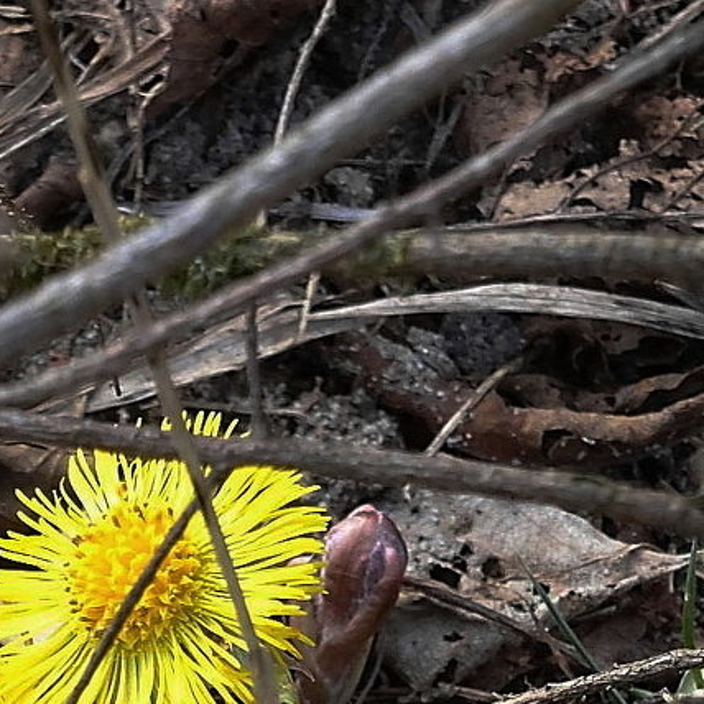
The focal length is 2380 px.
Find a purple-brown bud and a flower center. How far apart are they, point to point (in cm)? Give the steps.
Purple-brown bud: at (351, 607), depth: about 21.3 cm
Flower center: at (122, 569), depth: about 19.8 cm
Difference across the image: about 2.1 cm
Depth difference = 21.3 - 19.8 = 1.5 cm
Total distance = sqrt(difference across the image^2 + depth difference^2) = sqrt(2.1^2 + 1.5^2) = 2.6 cm
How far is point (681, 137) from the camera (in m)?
0.250
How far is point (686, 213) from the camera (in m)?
0.239
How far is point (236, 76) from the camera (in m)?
0.261
